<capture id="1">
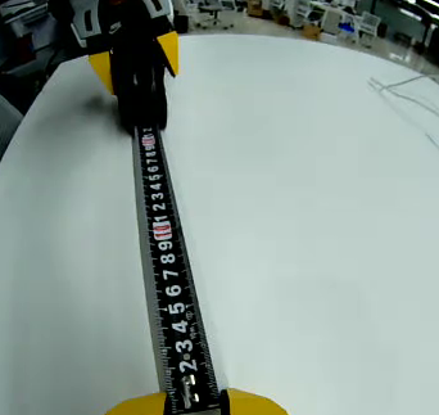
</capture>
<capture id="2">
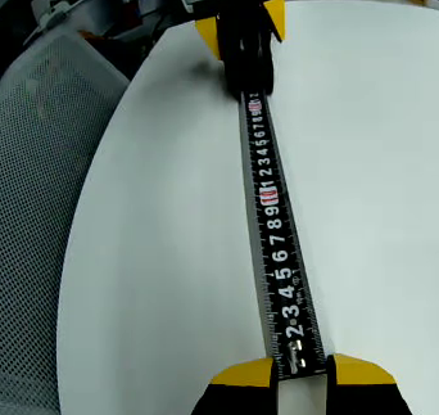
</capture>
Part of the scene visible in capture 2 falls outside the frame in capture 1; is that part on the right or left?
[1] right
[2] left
[2]

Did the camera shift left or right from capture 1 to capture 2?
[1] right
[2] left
[2]

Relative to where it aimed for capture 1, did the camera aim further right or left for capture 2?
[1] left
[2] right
[1]

